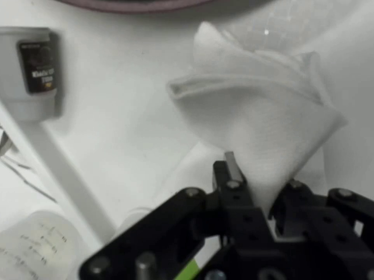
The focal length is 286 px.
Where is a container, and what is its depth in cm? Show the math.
Location: (21, 74)
Edges: (14, 27), (35, 120)
Size in the image = √((35 − 14)² + (120 − 27)²) = 95 px
Actual size ≈ 7.0 cm
Distance = focal length × actual size / size in the image = 286 × 7.0 / 95 = 21.1 cm
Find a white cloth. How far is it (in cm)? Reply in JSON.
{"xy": [255, 108], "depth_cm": 14.2}
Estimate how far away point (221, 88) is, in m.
0.14
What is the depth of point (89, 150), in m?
0.26
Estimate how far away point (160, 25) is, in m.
0.22
